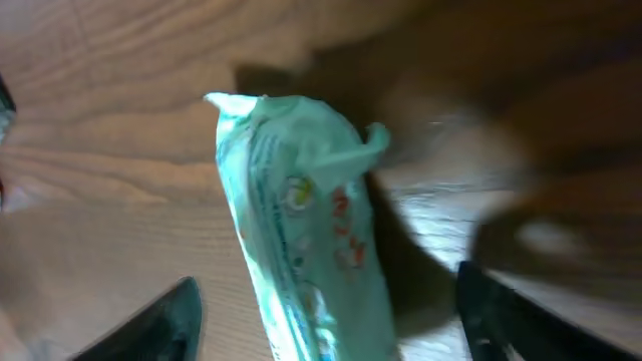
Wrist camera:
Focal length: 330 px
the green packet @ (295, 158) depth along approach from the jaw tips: 13 mm
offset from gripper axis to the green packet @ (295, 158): Left 6 mm and up 39 mm
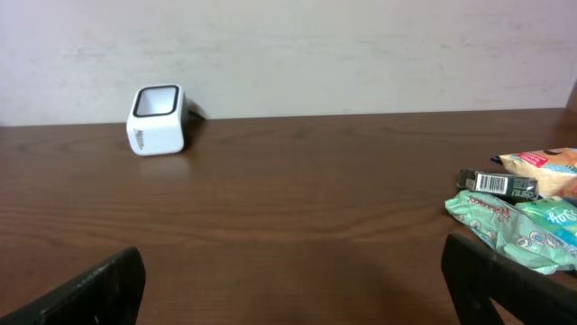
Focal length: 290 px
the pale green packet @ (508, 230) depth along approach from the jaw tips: 159 mm
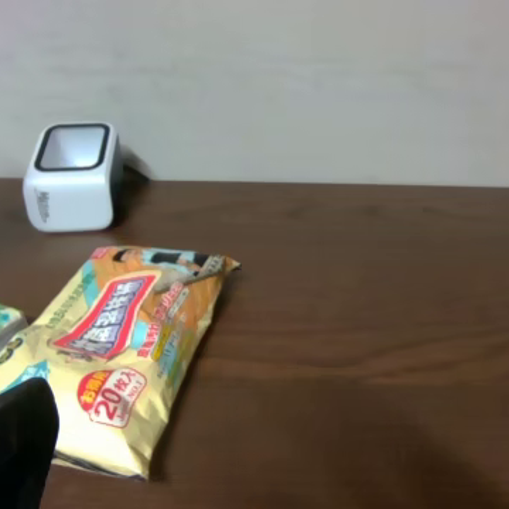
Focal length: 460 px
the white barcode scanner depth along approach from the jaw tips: 380 mm
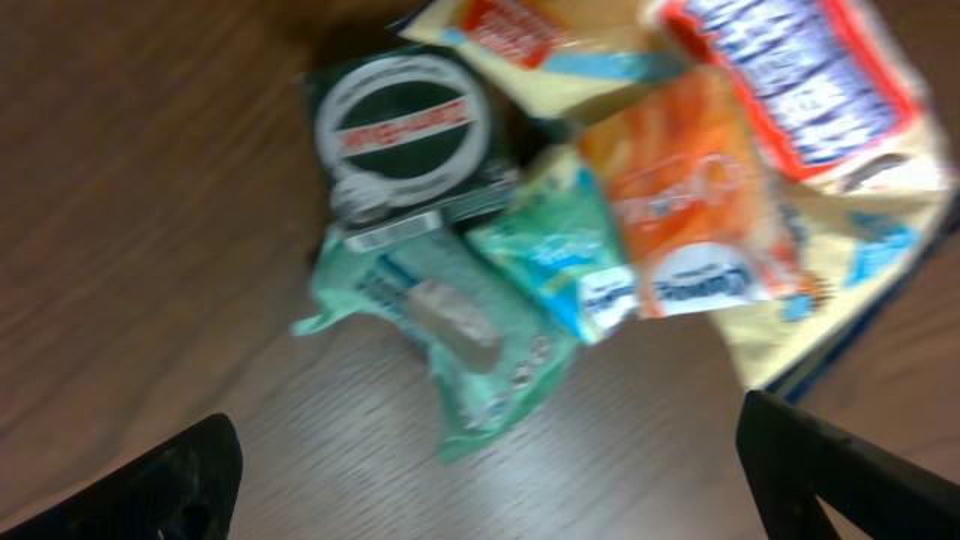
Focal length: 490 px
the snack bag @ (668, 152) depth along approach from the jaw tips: 86 mm
